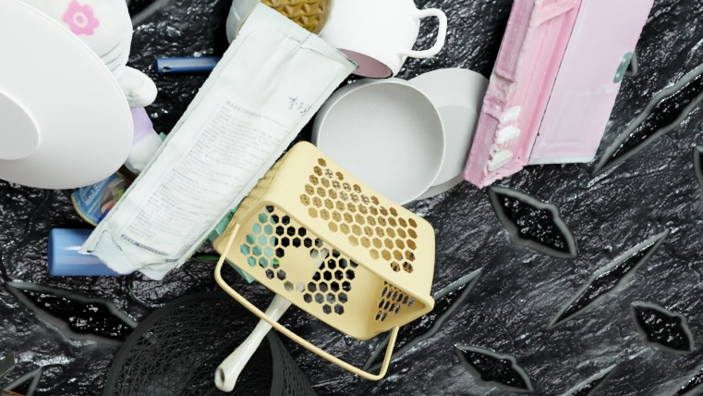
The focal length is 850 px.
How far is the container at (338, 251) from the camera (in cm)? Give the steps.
Edges: (218, 387), (431, 227)
Actual size across the line of sight ≈ 24.7 cm
Size in the image = √((431 - 218)² + (387 - 227)²) = 266 px
Depth = focal length · actual size / size in the image = 850 · 24.7 / 266 = 78.9 cm
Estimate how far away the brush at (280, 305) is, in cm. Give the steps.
Edges: (214, 370), (387, 370)
Actual size across the line of sight ≈ 18.2 cm
Size in the image = 387 - 214 = 173 px
Depth = focal length · actual size / size in the image = 850 · 18.2 / 173 = 89.4 cm
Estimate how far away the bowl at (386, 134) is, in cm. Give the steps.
Edges: (325, 102), (435, 179)
Actual size across the line of sight ≈ 13.6 cm
Size in the image = √((435 - 325)² + (179 - 102)²) = 134 px
Depth = focal length · actual size / size in the image = 850 · 13.6 / 134 = 86.3 cm
